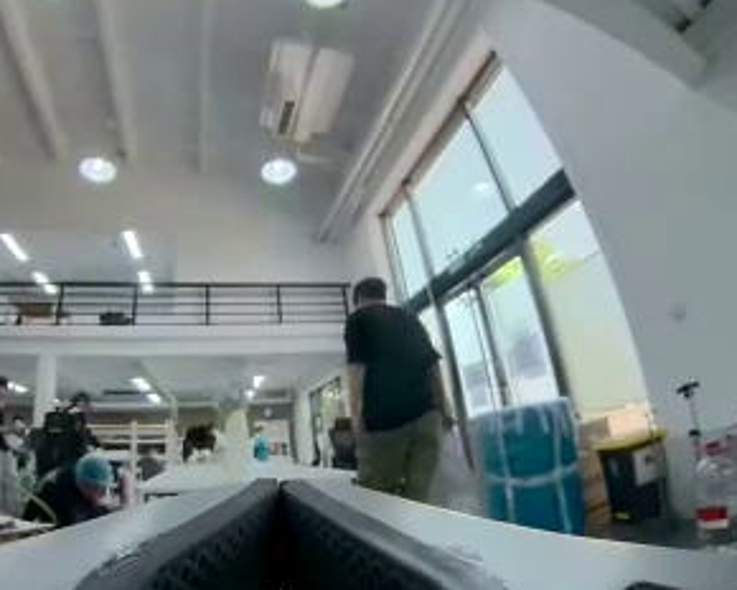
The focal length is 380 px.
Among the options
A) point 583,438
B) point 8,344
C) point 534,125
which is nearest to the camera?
point 583,438

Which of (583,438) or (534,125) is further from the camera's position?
(534,125)

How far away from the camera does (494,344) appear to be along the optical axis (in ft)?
13.742

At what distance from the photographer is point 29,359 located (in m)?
4.377

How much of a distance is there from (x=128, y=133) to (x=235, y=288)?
2993 mm

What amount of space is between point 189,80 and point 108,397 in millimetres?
5247

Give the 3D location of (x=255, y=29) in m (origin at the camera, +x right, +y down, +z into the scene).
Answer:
(-1.232, -3.312, 4.025)

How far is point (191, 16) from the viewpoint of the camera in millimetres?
3742

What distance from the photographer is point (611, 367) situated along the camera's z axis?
9.721ft

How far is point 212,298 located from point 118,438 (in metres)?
2.869

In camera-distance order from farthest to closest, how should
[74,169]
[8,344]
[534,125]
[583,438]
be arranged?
[74,169] → [8,344] → [534,125] → [583,438]

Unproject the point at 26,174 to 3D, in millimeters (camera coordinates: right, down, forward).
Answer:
(-5508, -2082, 4536)

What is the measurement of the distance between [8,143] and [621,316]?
8226 mm

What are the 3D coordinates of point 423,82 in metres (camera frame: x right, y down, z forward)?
(0.739, -2.510, 4.345)

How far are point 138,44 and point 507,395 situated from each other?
19.896 ft

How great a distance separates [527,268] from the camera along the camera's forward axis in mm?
3709

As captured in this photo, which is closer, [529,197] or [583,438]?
[583,438]

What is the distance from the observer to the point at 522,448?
7.245 feet

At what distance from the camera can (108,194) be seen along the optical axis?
510.6cm

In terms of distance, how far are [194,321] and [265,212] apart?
88.17 inches

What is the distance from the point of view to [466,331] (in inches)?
182.85

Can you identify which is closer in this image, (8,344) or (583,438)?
(583,438)

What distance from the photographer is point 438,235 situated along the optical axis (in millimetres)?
5137
